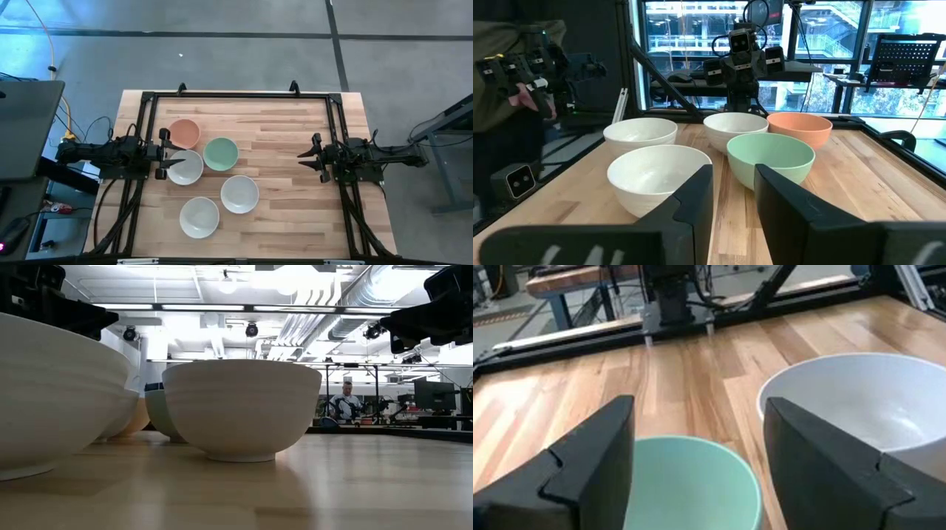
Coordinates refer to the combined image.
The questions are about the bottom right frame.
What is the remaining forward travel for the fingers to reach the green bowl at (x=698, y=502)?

147 mm

